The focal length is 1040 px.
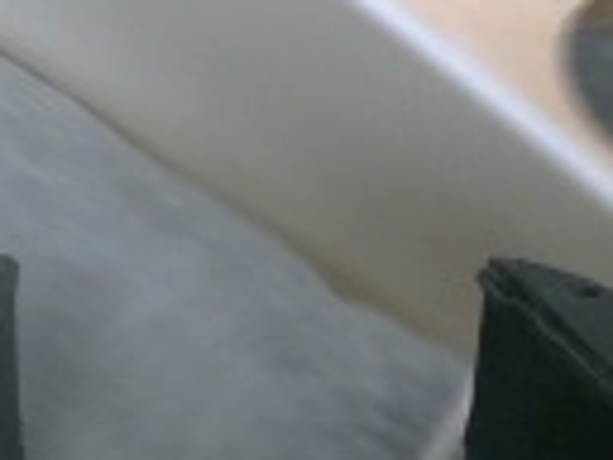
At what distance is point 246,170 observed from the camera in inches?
6.29

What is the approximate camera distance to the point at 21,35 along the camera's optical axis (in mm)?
166

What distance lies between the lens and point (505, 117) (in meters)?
0.128

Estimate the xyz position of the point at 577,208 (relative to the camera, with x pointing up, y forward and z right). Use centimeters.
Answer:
(0.2, 12.9, 3.1)

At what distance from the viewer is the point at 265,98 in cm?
14.8

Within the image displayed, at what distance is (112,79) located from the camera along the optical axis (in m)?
0.163

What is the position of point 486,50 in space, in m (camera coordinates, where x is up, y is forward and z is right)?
(0.041, 0.251, 0.040)

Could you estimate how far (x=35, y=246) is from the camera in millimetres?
155

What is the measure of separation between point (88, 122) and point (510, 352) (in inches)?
3.62

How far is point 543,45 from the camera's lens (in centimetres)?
25.6

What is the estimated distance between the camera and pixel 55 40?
16.4 cm

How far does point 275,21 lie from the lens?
13.7 cm

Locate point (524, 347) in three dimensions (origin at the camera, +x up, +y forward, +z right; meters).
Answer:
(-0.010, 0.095, 0.019)

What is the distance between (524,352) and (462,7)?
6.75 inches
